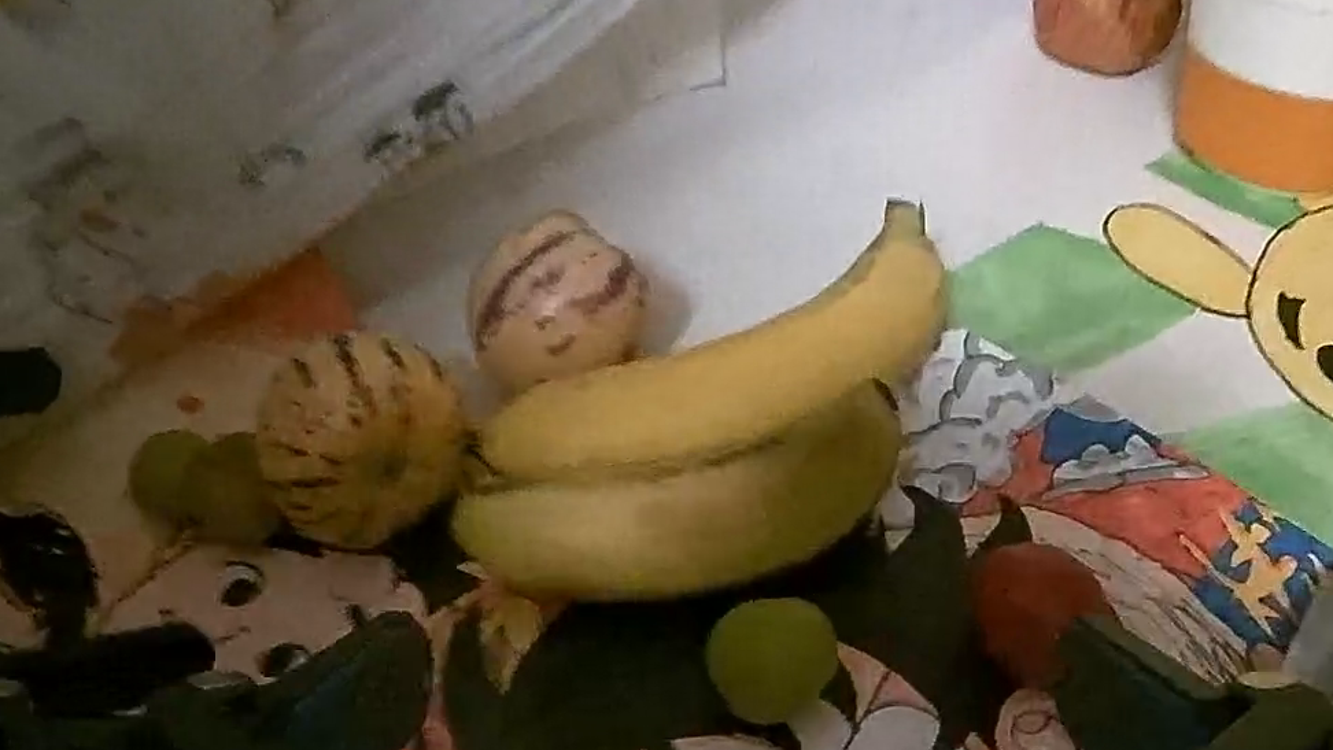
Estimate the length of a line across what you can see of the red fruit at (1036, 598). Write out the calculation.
True size ≈ 2.7 cm
Edge pixels: (988, 654), (1073, 557)
Size in pixels = sqrt((1073 - 988)^2 + (654 - 557)^2) = 129 px
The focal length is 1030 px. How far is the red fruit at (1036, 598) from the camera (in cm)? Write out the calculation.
Depth = focal length * true size / size in pixels = 1030 * 2.7 / 129 = 21.6 cm
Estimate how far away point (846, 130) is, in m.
0.388
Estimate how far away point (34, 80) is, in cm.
20.1
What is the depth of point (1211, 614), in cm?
21.1
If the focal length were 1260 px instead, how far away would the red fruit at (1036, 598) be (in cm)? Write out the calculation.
Depth = focal length * true size / size in pixels = 1260 * 2.7 / 129 = 26.4 cm
